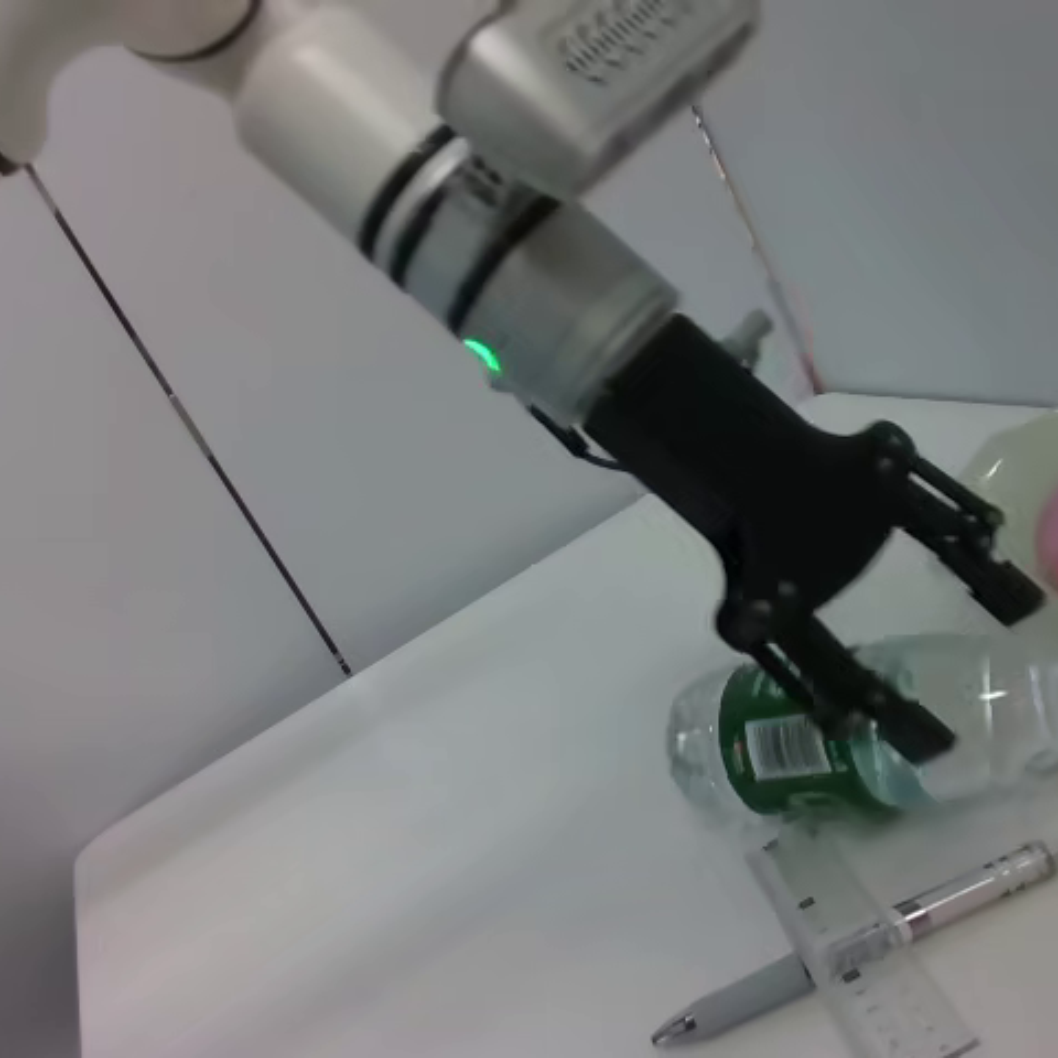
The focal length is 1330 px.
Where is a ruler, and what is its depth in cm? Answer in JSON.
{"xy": [889, 1008], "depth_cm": 40.2}
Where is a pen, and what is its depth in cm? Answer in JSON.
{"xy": [783, 981], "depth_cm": 42.5}
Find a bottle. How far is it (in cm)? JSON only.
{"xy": [748, 754], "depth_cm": 48.0}
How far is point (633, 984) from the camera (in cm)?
46.7
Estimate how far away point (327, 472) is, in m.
0.894
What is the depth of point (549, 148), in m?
0.335
